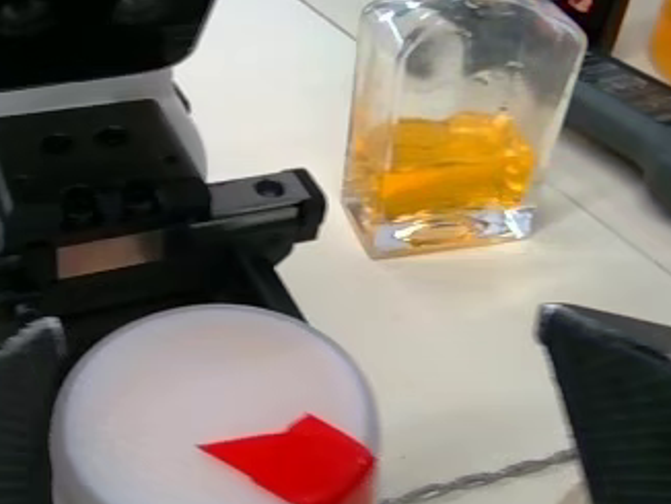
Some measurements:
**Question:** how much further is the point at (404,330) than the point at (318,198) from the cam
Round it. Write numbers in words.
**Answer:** Twenty-three centimetres

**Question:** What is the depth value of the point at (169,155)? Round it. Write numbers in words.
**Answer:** Fifteen centimetres

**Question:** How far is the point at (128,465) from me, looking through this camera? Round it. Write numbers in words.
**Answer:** Nine centimetres

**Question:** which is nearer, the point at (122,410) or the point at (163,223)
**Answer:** The point at (122,410)

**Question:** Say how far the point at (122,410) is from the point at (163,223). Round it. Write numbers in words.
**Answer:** Five centimetres

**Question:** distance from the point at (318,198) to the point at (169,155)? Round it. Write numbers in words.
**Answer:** Three centimetres

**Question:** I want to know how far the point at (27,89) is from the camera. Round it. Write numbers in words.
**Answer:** Thirteen centimetres

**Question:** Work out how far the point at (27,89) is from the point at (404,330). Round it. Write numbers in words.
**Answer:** Twenty-seven centimetres

